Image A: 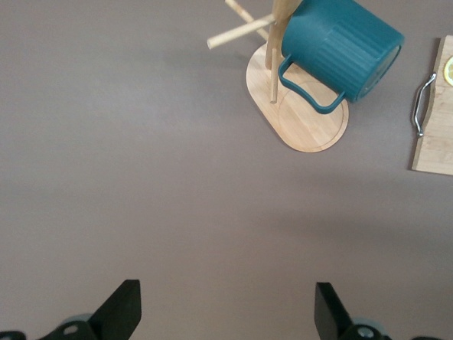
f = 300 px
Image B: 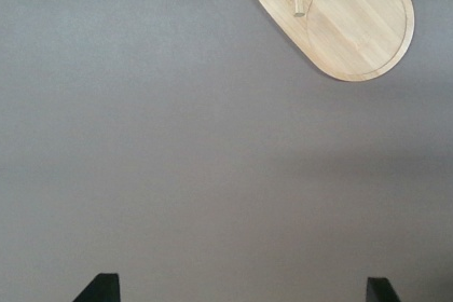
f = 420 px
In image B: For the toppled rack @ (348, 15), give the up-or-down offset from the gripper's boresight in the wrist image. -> 18.3 centimetres up
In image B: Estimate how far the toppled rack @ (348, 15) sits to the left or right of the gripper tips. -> 10.2 centimetres right
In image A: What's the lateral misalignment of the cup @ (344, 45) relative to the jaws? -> 10.3 centimetres right
